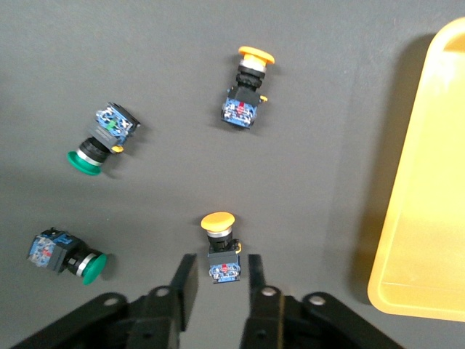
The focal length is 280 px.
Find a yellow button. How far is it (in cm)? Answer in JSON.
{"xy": [216, 222], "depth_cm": 32.4}
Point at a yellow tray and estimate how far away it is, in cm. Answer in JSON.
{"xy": [417, 280], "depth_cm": 36.3}
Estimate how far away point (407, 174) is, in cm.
30.2
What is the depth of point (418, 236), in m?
0.350
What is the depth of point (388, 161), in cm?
33.2
